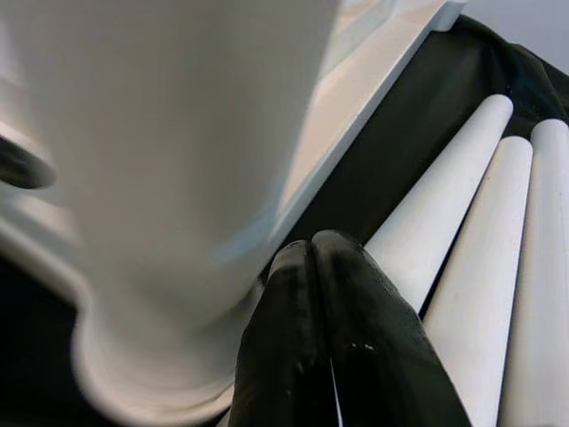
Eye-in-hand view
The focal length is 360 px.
Prompt: What is the distance between the camera and pixel 412,326 in cm? Tell me briefly.
Response: About 6 centimeters from the camera.

Prompt: If I'm looking through this camera, how far away is pixel 306,266 in cm? Tell me briefly.
Response: Maybe 8 centimeters.

Prompt: Can you tell how far pixel 348,310 is from the camera in cm? Tell me briefly.
Response: Approximately 6 centimeters.

